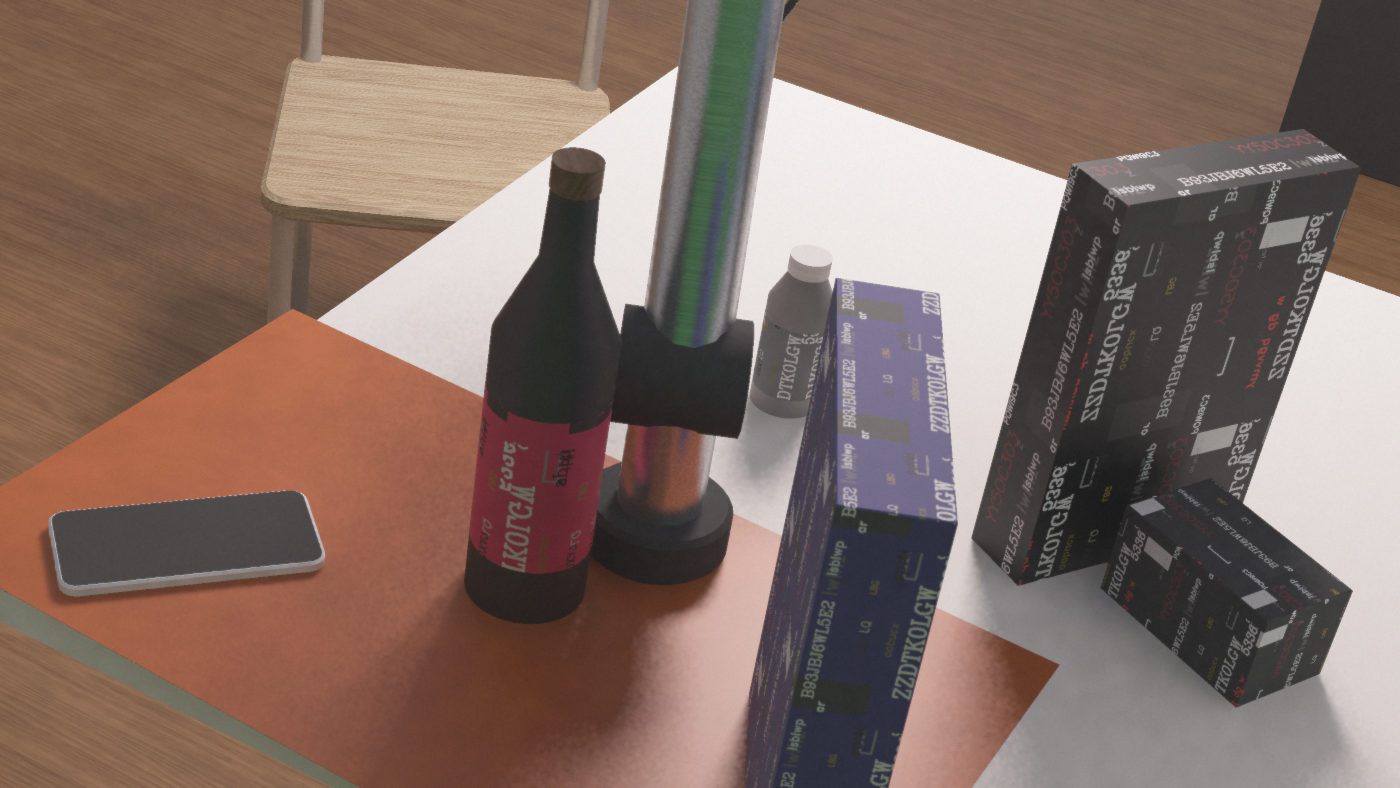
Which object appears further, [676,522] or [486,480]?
[676,522]

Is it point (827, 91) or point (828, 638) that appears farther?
point (827, 91)

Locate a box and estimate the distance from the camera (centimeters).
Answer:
[1225,591], 133.8 centimeters

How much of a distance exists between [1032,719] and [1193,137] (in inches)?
122.62

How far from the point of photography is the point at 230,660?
1.256 meters

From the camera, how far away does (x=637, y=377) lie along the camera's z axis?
1.297 metres

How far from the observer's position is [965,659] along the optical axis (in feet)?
4.441

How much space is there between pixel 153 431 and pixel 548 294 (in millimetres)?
361

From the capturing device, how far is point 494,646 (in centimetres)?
129.9

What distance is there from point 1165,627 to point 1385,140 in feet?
9.927

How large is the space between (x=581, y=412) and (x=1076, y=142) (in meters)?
3.060

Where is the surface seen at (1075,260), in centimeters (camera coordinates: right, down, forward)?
(22.9, -8.1, 131.6)

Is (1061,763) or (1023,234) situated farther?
(1023,234)

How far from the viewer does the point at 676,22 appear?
4.351 meters

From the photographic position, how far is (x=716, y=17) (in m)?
1.249

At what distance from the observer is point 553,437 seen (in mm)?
1244

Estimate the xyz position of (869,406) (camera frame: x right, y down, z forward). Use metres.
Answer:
(0.081, 0.006, 1.037)

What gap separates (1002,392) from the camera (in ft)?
5.322
